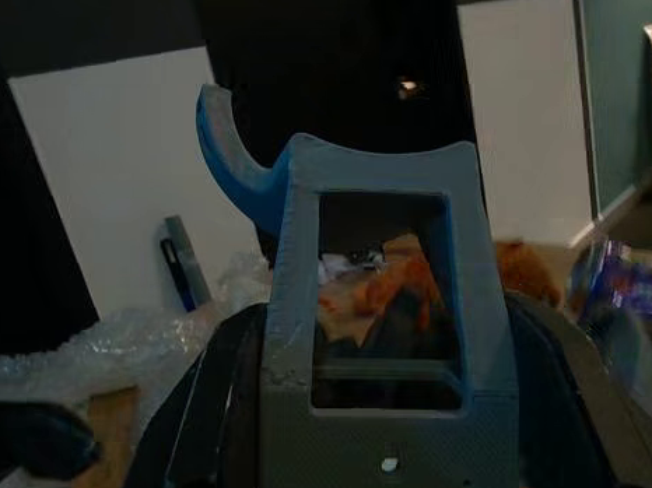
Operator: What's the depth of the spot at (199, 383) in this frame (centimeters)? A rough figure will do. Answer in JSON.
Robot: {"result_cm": 8}
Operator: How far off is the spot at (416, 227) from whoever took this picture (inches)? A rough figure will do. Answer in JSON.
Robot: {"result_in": 4}
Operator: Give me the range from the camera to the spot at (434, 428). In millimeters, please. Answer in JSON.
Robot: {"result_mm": 83}
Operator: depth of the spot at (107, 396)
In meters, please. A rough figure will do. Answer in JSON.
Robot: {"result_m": 0.43}
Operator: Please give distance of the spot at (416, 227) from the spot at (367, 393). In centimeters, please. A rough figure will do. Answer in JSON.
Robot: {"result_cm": 4}
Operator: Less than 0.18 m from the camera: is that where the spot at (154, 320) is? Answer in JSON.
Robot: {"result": false}
